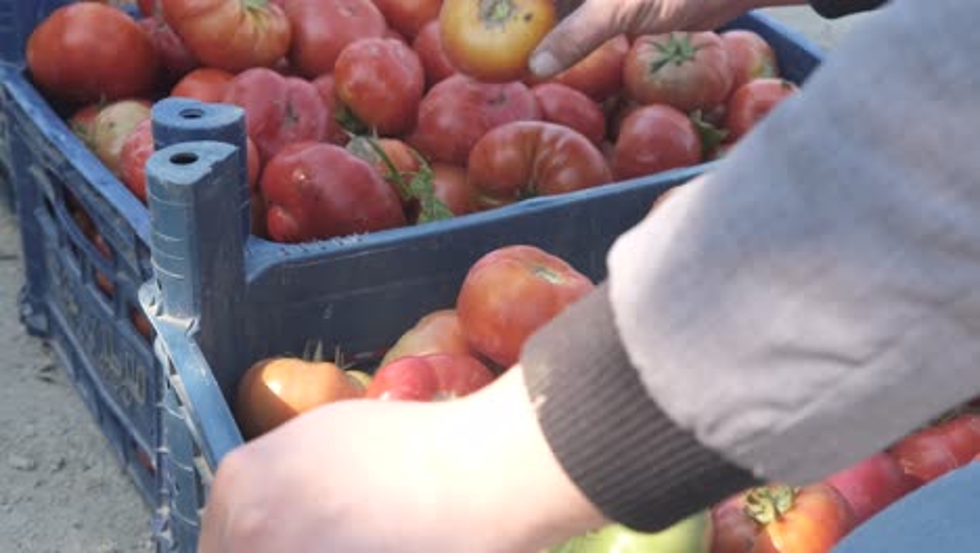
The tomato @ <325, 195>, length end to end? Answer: 8.9 cm.
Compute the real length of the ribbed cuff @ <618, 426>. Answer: 8.4 cm.
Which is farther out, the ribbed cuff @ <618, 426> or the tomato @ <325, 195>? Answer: The tomato.
